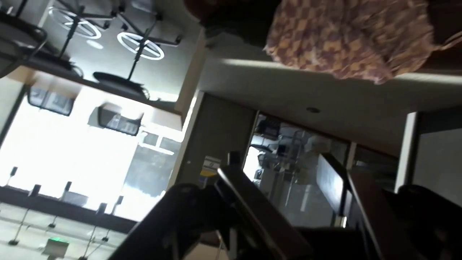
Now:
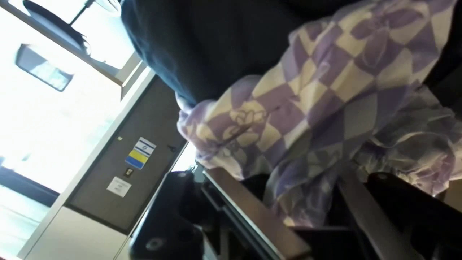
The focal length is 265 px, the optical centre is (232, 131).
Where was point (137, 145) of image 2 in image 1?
[204, 164]
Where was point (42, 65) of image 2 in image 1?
[114, 119]
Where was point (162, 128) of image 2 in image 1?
[222, 143]
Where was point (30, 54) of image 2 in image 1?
[106, 113]
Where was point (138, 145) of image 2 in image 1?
[205, 164]
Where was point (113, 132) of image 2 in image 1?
[182, 157]
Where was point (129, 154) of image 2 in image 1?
[200, 173]
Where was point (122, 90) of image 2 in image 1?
[182, 119]
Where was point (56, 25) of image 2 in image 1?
[118, 83]
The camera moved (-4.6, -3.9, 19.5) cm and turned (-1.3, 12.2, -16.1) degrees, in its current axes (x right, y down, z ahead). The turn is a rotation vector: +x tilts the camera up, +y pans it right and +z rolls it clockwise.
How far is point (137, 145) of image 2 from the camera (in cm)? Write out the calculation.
Same point in image 1: (204, 164)
Lens distortion: small
Without the rotation = (204, 164) rotated by (1.3, -12.2, 16.1) degrees = (138, 142)
Shift in y = 142 - 145 = -3 px, too small to triangulate
Estimated depth: about 427.6 cm
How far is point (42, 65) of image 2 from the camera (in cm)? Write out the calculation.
Same point in image 1: (114, 119)
Lens distortion: small
Without the rotation = (114, 119) rotated by (1.3, -12.2, 16.1) degrees = (49, 66)
Shift in x = 49 - 42 = 7 px, too small to triangulate
Estimated depth: about 254.2 cm
